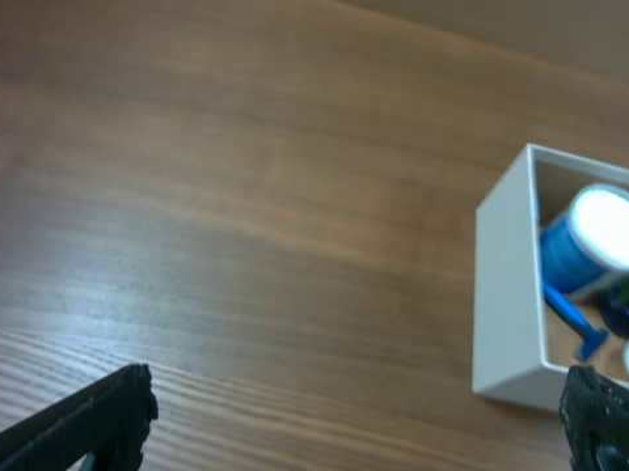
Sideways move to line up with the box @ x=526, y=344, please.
0.109 metres right
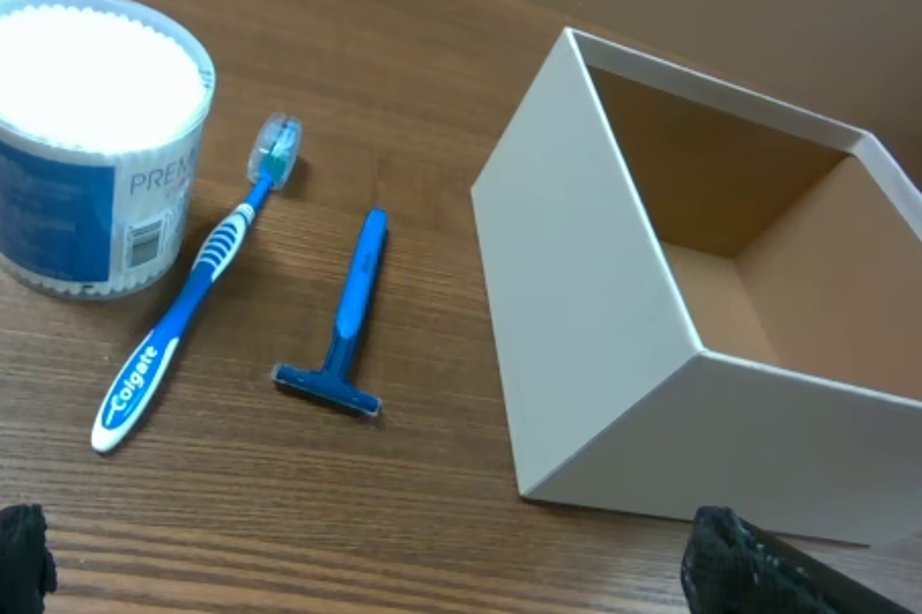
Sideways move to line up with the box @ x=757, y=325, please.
0.224 metres right
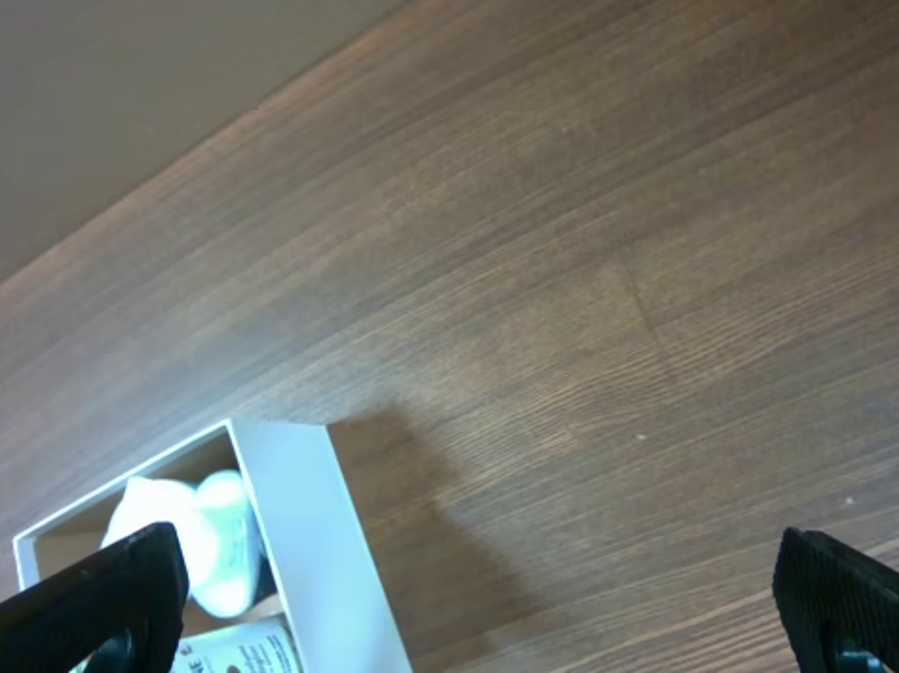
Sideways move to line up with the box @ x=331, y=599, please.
0.099 metres left
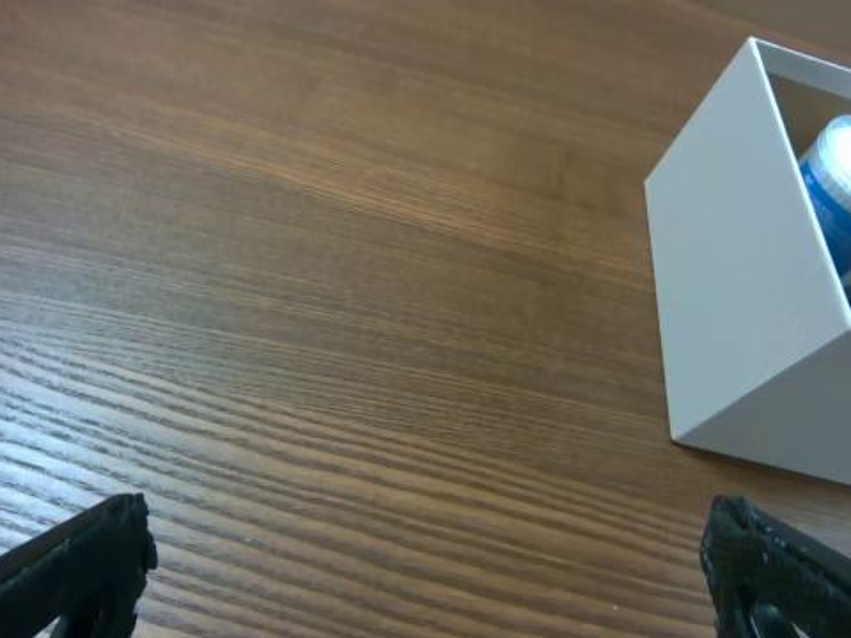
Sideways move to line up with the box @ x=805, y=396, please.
0.144 metres right
